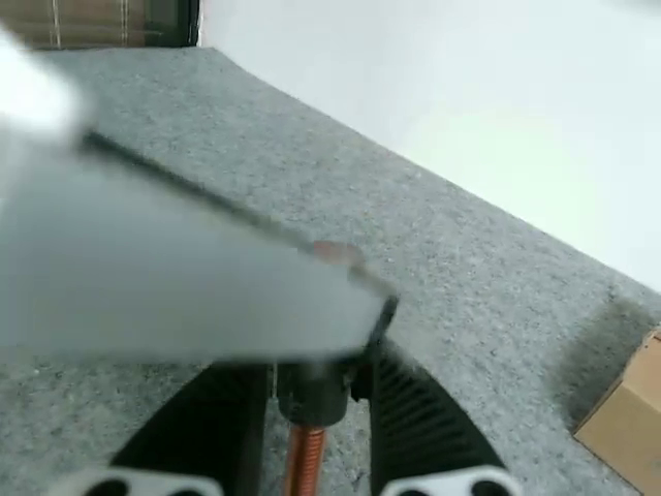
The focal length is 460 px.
Pixel (x=521, y=174) is farther from the camera than pixel (x=414, y=291) by 125mm.
Pixel (x=166, y=433) sits 83mm from the camera.
Depth-wise, of pixel (x=485, y=473) and pixel (x=571, y=121), the nearer is pixel (x=485, y=473).
